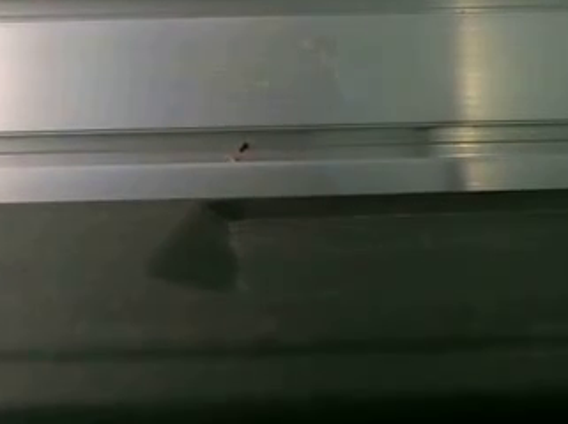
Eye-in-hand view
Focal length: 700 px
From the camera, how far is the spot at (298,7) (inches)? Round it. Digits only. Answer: 8
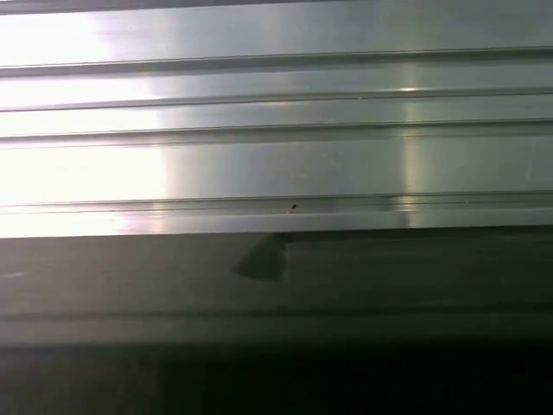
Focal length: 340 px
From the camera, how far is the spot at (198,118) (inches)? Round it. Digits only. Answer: 8
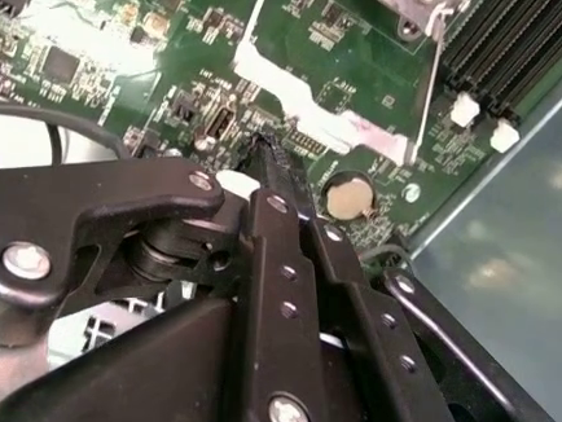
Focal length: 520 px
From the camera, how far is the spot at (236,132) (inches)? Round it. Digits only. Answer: 8
